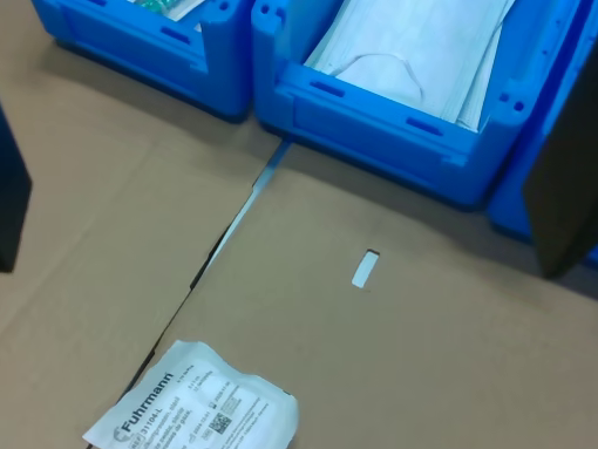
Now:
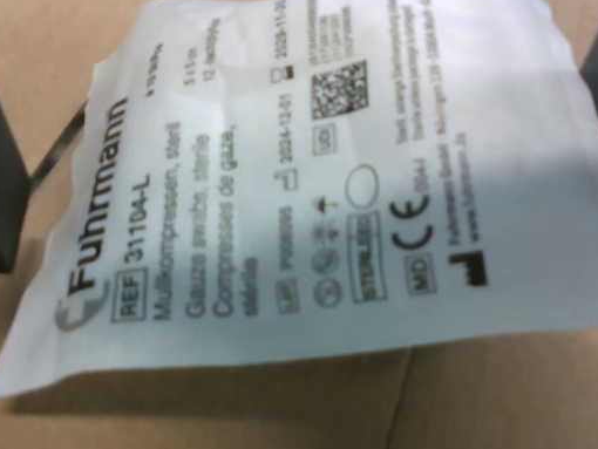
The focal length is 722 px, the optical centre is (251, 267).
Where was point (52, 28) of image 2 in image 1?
[142, 310]
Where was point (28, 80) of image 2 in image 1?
[131, 338]
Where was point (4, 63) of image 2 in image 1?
[122, 328]
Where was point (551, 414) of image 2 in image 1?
out of view
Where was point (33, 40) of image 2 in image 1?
[134, 316]
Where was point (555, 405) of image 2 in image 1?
out of view
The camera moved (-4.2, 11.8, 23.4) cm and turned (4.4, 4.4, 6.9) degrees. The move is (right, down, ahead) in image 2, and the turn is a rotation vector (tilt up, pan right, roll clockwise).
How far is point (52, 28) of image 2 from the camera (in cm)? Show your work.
Same point in image 1: (142, 310)
Lens distortion: small
Without the rotation = (142, 310) rotated by (-4.4, -4.4, -6.9) degrees = (93, 383)
Disparity in y = 383 - 28 = 355 px
Pixels from centre = 383 - 267 = 116 px
Depth = (focal length * move down - pixels from centre * move ahead) / disparity = (722 * 11.8 - 116 * 23.4) / 355 = (8519.6 - 2714.4) / 355 = 5805.2 / 355 = 16.4 cm
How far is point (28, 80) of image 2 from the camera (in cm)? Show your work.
Same point in image 1: (131, 338)
Lens distortion: small
Without the rotation = (131, 338) rotated by (-4.4, -4.4, -6.9) degrees = (85, 414)
Disparity in y = 414 - 80 = 334 px
Pixels from centre = 414 - 267 = 147 px
Depth = (focal length * move down - pixels from centre * move ahead) / disparity = (722 * 11.8 - 147 * 23.4) / 334 = (8519.6 - 3439.8) / 334 = 5079.8 / 334 = 15.2 cm
